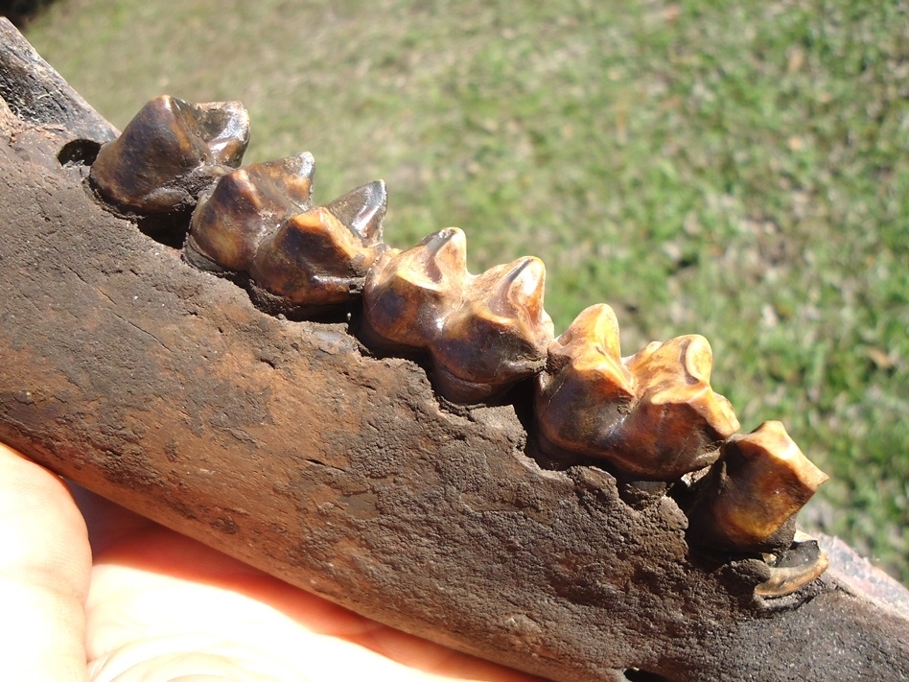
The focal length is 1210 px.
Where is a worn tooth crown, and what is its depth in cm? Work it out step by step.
Location: (632, 400)
Edge pixels: (544, 375), (730, 435)
Apparent size = √((730 − 544)² + (435 − 375)²) = 195 px
True size ≈ 2.2 cm
Depth = focal length × true size / apparent size = 1210 × 2.2 / 195 = 13.7 cm
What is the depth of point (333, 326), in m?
0.14
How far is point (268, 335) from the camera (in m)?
0.14
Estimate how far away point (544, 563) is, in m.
0.15
